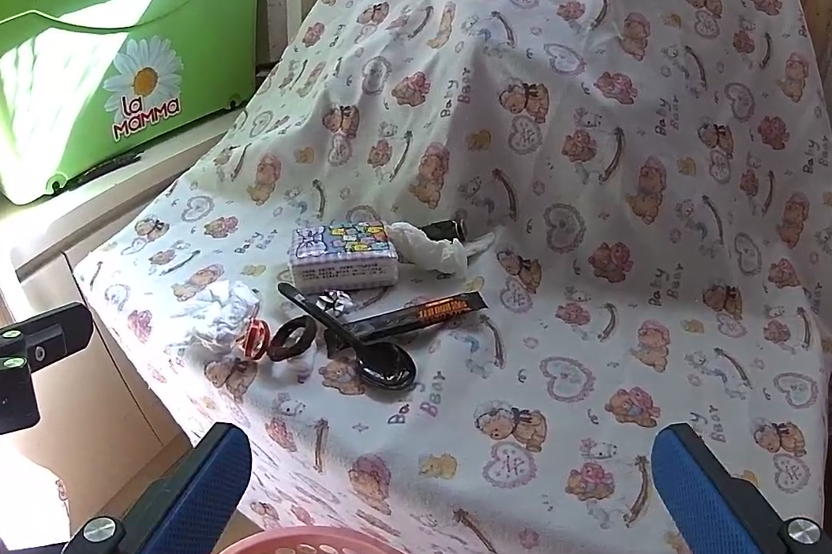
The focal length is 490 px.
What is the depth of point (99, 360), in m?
0.469
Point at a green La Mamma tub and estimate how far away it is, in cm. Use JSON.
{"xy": [106, 55], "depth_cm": 38.8}
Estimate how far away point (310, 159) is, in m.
0.410
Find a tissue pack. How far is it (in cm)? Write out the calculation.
Position in the image: (342, 256)
Edge pixels: (290, 263), (397, 253)
Apparent size = √((397 - 290)² + (263 - 253)²) = 107 px
True size ≈ 7.3 cm
Distance = focal length × true size / apparent size = 490 × 7.3 / 107 = 33.4 cm
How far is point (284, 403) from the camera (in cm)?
25.1
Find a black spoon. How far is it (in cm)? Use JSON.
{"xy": [367, 348], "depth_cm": 27.9}
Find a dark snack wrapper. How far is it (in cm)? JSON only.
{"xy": [421, 312], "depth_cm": 29.7}
